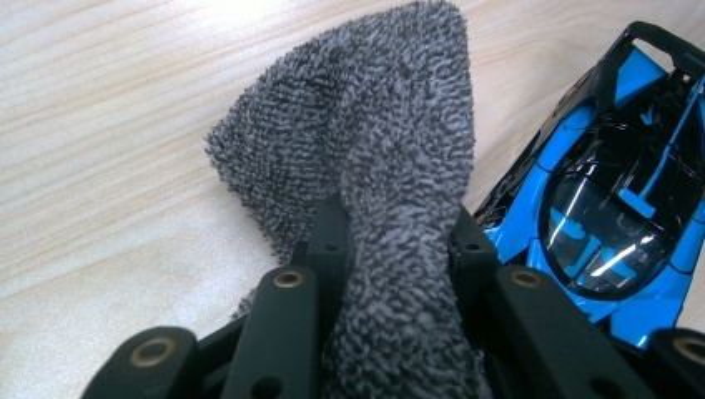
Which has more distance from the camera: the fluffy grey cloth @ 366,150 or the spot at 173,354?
The fluffy grey cloth @ 366,150

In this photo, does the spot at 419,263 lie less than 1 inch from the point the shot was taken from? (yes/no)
No

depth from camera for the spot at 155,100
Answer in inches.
5.6 inches

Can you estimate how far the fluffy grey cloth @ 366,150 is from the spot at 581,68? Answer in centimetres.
15.7 centimetres

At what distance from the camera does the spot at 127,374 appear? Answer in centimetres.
5.1 centimetres

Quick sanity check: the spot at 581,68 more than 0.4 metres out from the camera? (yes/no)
No

